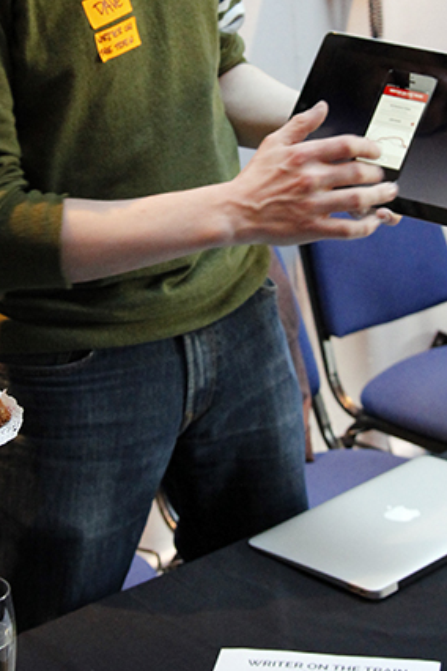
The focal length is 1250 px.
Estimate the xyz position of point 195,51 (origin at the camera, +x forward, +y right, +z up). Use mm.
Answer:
(1861, -41, 429)

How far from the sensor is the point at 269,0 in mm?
3131

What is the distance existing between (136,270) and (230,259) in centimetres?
21

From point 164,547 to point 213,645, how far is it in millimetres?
1811

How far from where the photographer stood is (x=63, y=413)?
5.89 ft

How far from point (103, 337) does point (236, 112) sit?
0.52m

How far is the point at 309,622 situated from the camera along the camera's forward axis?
148 cm

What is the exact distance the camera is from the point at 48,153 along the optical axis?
1750 millimetres

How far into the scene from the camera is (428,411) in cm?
287

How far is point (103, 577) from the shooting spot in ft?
6.22

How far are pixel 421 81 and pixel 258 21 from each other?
1.45 meters

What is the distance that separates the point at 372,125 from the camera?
5.87 ft

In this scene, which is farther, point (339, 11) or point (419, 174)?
point (339, 11)

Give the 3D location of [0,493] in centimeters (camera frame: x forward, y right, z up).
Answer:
(184, -32, -23)

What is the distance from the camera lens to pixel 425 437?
2840 mm

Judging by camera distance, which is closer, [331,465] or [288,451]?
[288,451]

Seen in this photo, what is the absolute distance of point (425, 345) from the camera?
3.82 m

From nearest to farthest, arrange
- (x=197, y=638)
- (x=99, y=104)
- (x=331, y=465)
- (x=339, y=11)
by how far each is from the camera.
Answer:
(x=197, y=638) → (x=99, y=104) → (x=331, y=465) → (x=339, y=11)

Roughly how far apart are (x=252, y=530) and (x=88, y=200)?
61cm

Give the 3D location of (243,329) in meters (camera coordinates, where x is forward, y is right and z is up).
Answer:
(1.97, 0.03, 0.01)

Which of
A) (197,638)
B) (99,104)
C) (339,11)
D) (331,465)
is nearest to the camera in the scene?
(197,638)

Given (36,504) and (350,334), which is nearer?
(36,504)

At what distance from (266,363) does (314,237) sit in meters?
0.30
